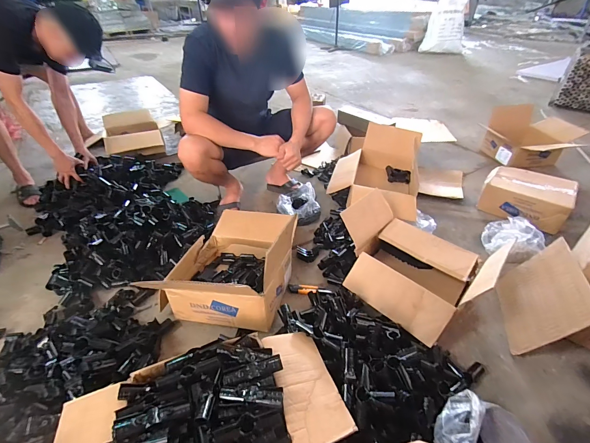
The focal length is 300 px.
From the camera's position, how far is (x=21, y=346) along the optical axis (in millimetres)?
848

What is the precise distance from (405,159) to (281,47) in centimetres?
78.8

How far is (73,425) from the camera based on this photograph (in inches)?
23.45

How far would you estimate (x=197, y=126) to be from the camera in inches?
44.17

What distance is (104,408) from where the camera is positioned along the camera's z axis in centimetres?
61.4

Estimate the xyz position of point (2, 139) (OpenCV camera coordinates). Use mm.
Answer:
(-1427, -399, 1460)

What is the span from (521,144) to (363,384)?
2174 millimetres

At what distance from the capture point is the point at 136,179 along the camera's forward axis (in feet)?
4.999

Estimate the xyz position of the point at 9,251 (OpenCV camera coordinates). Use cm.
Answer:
(-124.1, 13.0, 129.9)

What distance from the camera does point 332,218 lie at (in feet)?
4.508

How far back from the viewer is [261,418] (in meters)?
0.595

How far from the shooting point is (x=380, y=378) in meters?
0.731

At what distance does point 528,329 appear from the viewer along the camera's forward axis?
87.9 centimetres

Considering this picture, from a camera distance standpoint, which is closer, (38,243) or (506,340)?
(506,340)

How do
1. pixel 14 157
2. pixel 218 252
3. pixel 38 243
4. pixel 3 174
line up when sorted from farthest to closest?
pixel 3 174
pixel 14 157
pixel 38 243
pixel 218 252

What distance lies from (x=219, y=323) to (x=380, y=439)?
513 mm

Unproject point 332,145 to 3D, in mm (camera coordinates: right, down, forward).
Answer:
(267, -539, 2129)

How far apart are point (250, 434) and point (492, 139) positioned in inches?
88.38

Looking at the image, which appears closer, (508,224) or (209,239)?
(209,239)

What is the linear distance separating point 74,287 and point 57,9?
119.0 centimetres

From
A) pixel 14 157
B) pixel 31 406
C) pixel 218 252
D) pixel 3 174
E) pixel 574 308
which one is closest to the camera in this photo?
pixel 31 406

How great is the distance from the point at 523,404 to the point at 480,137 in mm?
2022

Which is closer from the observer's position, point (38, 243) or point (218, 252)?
point (218, 252)
